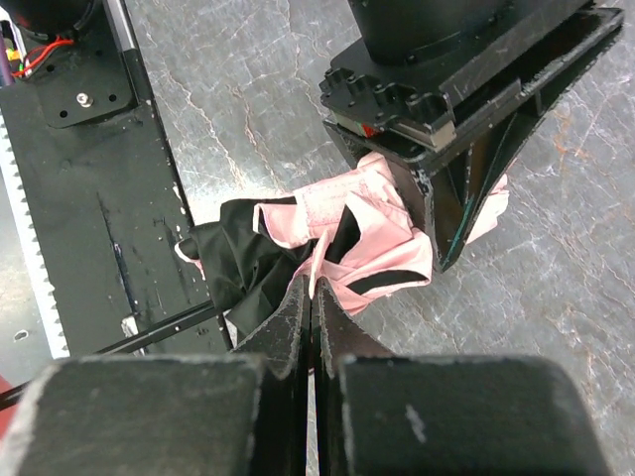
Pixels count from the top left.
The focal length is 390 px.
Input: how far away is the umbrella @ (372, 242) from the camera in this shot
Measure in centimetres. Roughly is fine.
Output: 16 cm.
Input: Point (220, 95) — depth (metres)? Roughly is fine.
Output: 0.31 m.
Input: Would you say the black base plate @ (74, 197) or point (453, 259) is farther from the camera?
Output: The black base plate @ (74, 197).
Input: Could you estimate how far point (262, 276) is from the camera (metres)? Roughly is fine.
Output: 0.16 m.
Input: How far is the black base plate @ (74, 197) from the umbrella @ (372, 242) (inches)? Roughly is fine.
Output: 10 in.
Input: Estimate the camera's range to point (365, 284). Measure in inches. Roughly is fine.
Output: 6 in.
